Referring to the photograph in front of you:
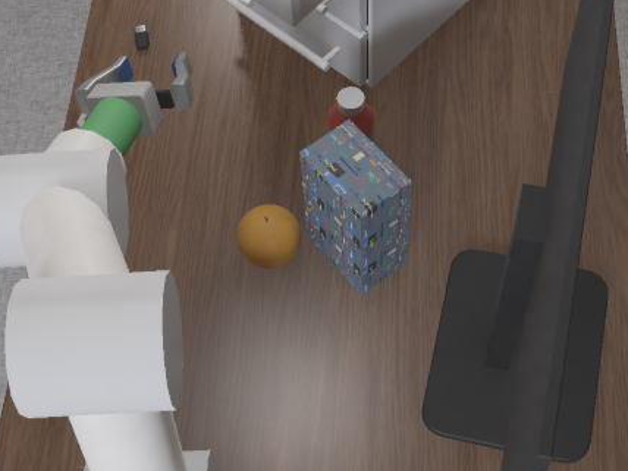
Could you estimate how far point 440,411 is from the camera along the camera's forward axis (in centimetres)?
113.4

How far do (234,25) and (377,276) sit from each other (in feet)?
1.375

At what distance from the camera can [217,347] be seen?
1191 millimetres

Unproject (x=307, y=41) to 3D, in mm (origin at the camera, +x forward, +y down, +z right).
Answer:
(1367, -241, -8)

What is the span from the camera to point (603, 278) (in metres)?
1.214

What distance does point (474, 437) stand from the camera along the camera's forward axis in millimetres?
1119

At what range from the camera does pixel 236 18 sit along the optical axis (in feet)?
4.670

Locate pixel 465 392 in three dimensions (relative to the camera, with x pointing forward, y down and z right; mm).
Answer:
(1143, 162, 157)

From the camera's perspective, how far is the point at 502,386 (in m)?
1.145

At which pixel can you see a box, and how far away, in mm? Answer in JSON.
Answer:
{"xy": [355, 206], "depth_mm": 1072}

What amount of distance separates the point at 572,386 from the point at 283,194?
1.280 feet

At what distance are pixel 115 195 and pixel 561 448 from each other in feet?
1.673

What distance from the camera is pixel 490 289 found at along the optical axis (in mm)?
1201

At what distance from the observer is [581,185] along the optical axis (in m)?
0.704

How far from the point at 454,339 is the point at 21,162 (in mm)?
493

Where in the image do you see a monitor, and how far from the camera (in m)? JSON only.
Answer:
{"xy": [461, 345], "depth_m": 1.170}
